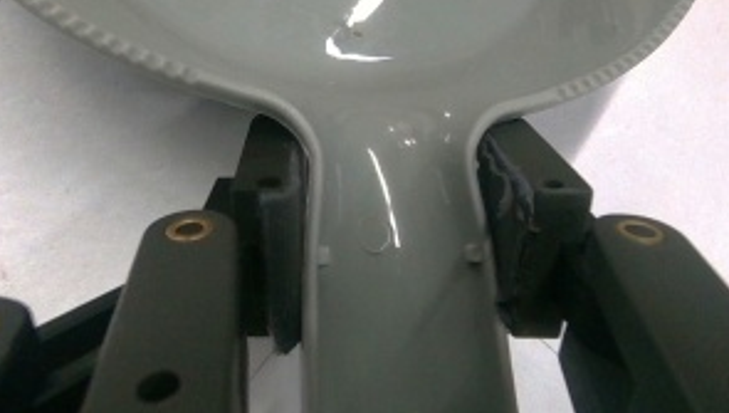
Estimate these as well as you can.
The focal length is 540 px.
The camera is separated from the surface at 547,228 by 0.079 meters.
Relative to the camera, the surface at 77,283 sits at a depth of 0.104 meters.
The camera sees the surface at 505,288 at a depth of 0.086 meters.
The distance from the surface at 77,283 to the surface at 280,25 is 0.068 meters.
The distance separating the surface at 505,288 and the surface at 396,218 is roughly 0.021 meters.
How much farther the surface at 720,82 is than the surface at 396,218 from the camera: 0.061 meters.
